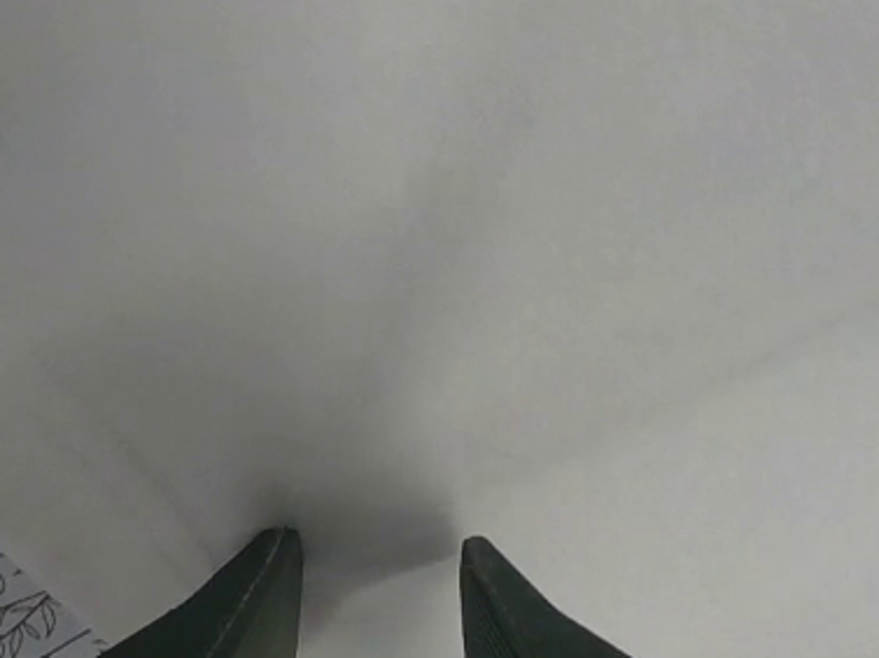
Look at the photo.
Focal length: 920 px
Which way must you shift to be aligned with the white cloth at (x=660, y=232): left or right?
I'd say right.

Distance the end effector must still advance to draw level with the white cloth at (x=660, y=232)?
Approx. 1.0in.

